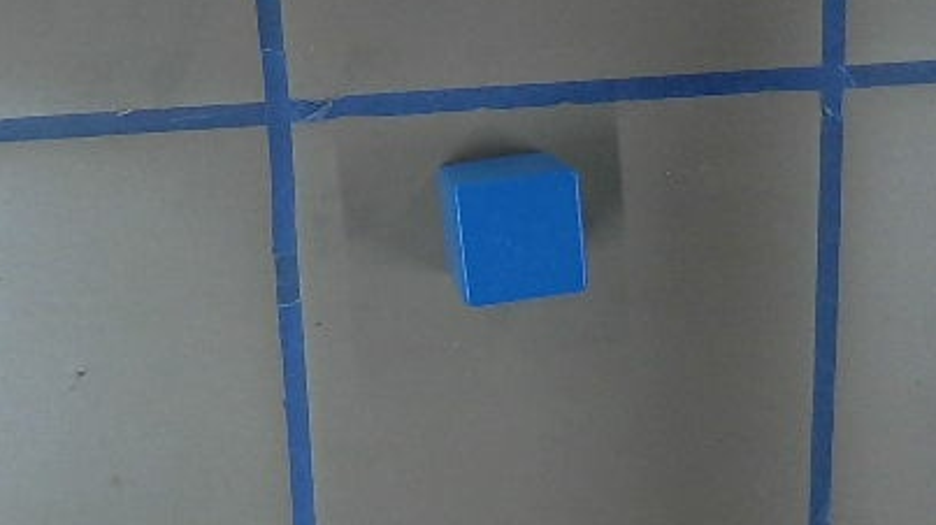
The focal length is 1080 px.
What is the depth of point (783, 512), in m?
0.493
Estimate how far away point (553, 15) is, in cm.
44.9
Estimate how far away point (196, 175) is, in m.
0.457
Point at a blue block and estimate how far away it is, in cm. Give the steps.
Location: (514, 224)
Opposite edges: (447, 237), (581, 219)
Apparent size = sqrt((581 - 447)^2 + (237 - 219)^2) = 135 px
Actual size ≈ 5.1 cm
Depth = focal length * actual size / apparent size = 1080 * 5.1 / 135 = 40.8 cm
